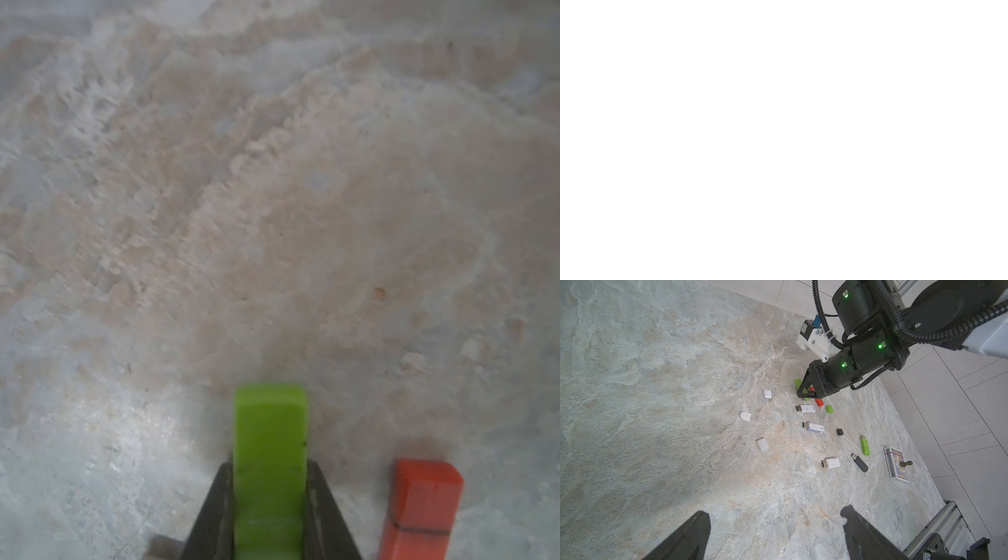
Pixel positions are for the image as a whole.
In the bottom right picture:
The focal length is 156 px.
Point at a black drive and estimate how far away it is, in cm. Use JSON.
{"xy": [861, 463], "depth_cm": 38.6}
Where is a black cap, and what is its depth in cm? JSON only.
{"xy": [839, 432], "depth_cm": 39.5}
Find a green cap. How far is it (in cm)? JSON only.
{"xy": [829, 409], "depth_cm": 41.0}
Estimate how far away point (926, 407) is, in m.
0.583
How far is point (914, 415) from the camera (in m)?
0.611
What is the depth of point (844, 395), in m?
0.476
